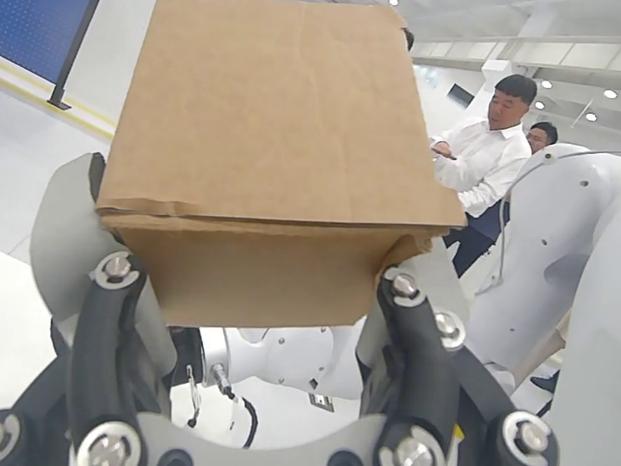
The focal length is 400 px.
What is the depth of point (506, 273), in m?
0.431
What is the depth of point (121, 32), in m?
2.876
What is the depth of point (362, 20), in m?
0.124
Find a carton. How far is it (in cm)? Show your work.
Location: (272, 134)
Edge pixels: (108, 157), (434, 172)
Span in the image = √((434 - 108)² + (172 - 157)²) = 326 px
Actual span ≈ 7.6 cm
Depth = focal length · actual span / span in the image = 400 · 7.6 / 326 = 9.3 cm
